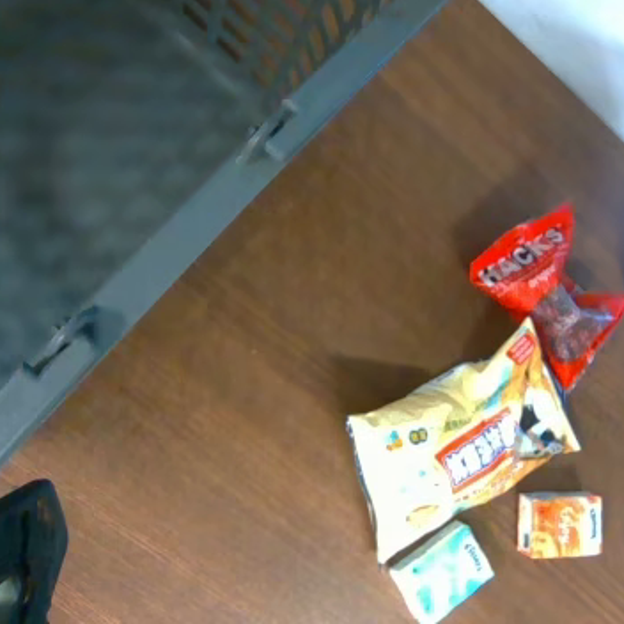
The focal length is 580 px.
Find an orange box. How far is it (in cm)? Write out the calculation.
Location: (559, 516)
Opposite edges: (560, 493), (560, 557)
Span in pixels = 557 - 493 = 64 px
Physical span ≈ 5.7 cm
Depth = focal length * physical span / span in pixels = 580 * 5.7 / 64 = 51.7 cm
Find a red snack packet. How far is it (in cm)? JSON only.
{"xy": [516, 270], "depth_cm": 51.1}
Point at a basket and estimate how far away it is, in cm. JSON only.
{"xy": [39, 130], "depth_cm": 42.4}
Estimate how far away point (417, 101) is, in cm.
55.5
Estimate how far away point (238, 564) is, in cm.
45.4
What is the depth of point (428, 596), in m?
0.474
